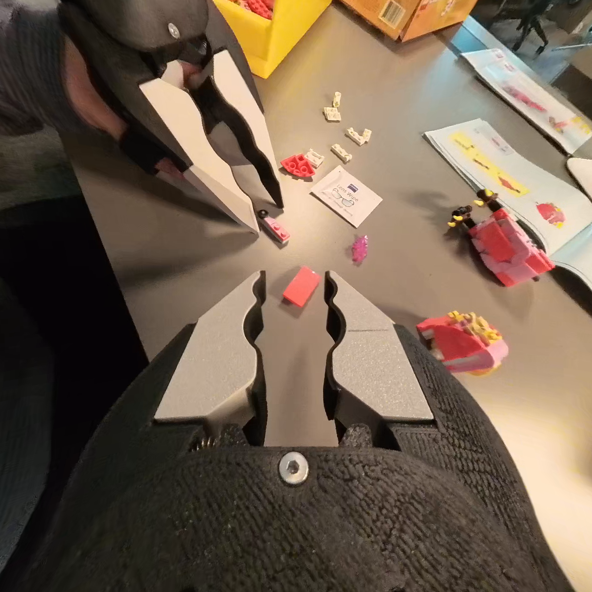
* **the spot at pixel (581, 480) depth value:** 17.5 cm
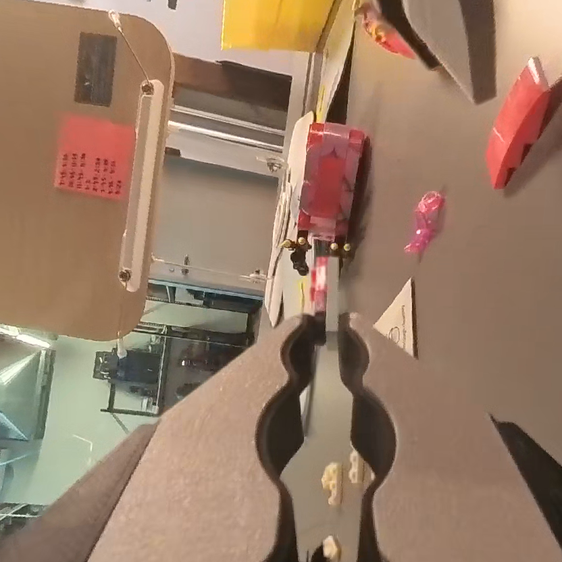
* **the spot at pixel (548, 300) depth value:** 13.8 cm
